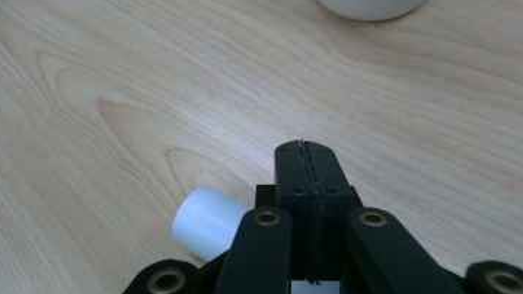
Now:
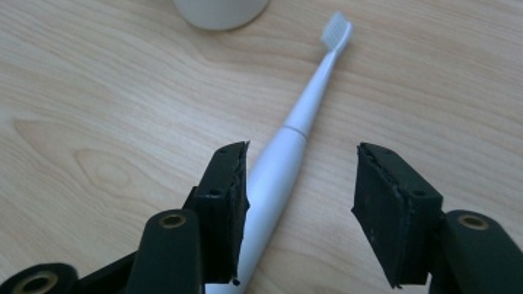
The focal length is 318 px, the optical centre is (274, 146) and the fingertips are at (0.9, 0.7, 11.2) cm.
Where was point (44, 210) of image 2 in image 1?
[121, 219]
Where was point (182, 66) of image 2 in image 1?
[312, 60]
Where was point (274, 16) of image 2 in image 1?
[438, 11]
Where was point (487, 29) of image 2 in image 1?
out of view
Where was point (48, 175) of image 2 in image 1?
[131, 174]
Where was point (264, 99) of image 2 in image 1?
[426, 118]
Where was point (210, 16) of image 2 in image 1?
[352, 1]
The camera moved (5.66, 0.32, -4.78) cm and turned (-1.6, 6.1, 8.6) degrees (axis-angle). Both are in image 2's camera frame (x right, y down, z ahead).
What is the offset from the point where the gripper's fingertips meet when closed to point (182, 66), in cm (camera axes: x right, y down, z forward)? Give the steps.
Same point in image 1: (312, 60)
Lens distortion: small
Corrected for the turn = (312, 60) rotated by (1.6, -6.1, -8.6) degrees = (264, 49)
Shift in x = 264 - 182 = 82 px
Pixels from centre = 264 - 274 = -10 px
Depth = (focal length · move right - pixels from centre · move ahead) / shift = (318 · 5.66 - (-10) · (-4.78)) / 82 = (1799.88 - 47.8) / 82 = 1752.08 / 82 = 21.4 cm
Right of the camera = (x - centre x) · depth / focal length = (182 - 274) · 21.4 / 318 = -6.2 cm
Down from the camera = (y - centre y) · depth / focal length = (66 - 146) · 21.4 / 318 = -5.4 cm
Offset = (right, down, depth) - fingertips = (-6.2, -5.4, 21.4) - (0.9, 0.7, 11.2) = (-7.1, -6.1, 10.2) cm
Would the fingertips close on that exact spot? no
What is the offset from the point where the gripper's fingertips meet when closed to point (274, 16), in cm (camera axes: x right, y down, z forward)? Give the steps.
Same point in image 1: (438, 11)
Lens distortion: small
Corrected for the turn = (438, 11) rotated by (1.6, -6.1, -8.6) degrees = (378, -13)
Shift in x = 378 - 274 = 104 px
Pixels from centre = 378 - 274 = 104 px
Depth = (focal length · move right - pixels from centre · move ahead) / shift = (318 · 5.66 - 104 · (-4.78)) / 104 = (1799.88 - (-497.12)) / 104 = 2297 / 104 = 22.1 cm
Right of the camera = (x - centre x) · depth / focal length = (274 - 274) · 22.1 / 318 = 0.0 cm
Down from the camera = (y - centre y) · depth / focal length = (16 - 146) · 22.1 / 318 = -9.0 cm
Offset = (right, down, depth) - fingertips = (0.0, -9.0, 22.1) - (0.9, 0.7, 11.2) = (-0.9, -9.7, 10.9) cm
Would the fingertips close on that exact spot? no
